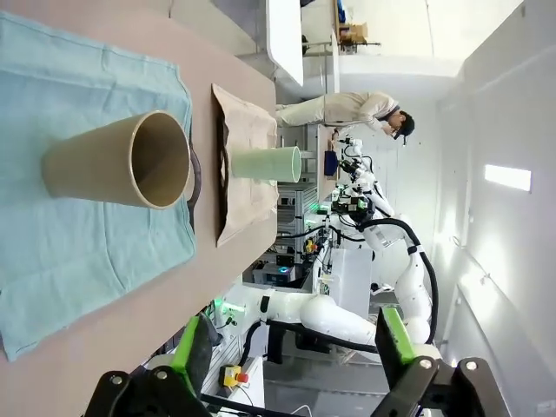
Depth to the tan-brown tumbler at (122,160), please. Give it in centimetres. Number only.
22.5
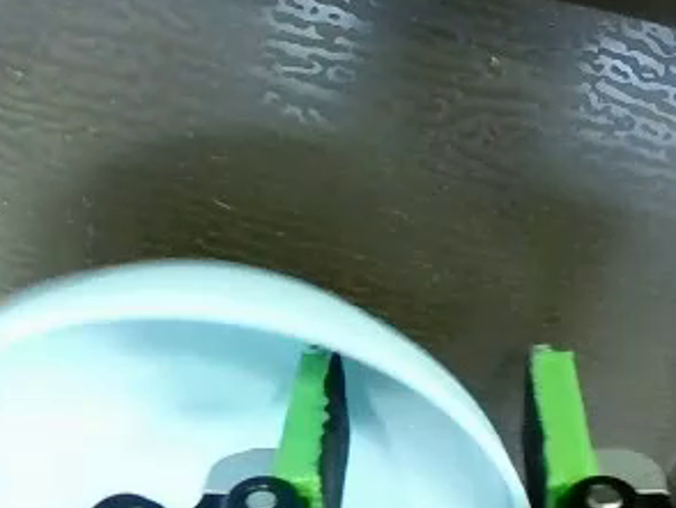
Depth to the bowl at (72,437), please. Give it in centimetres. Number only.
16.5
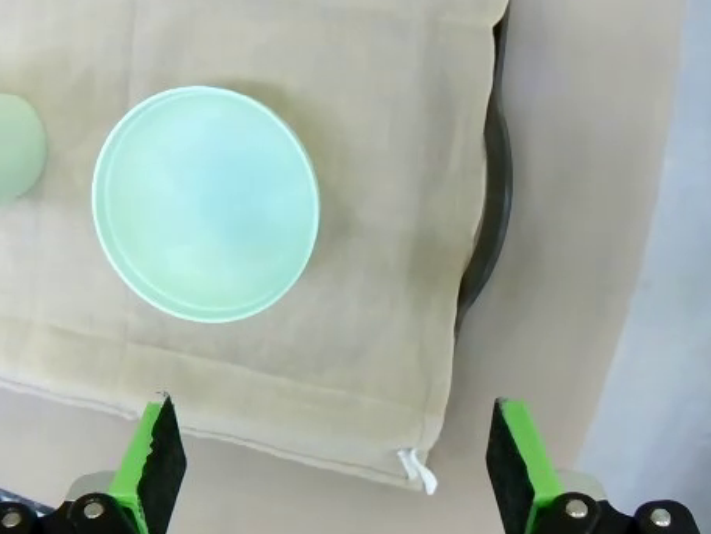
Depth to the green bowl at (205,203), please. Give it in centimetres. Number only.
29.0
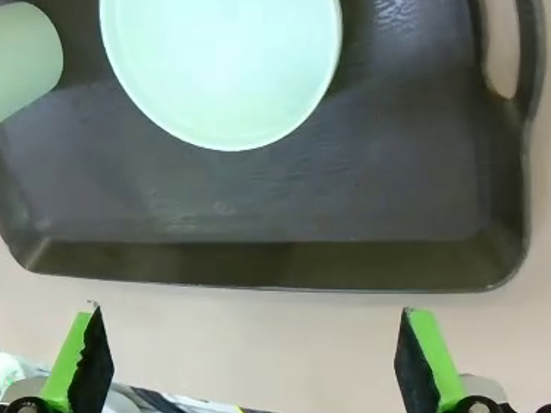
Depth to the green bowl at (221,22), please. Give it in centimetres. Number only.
25.3
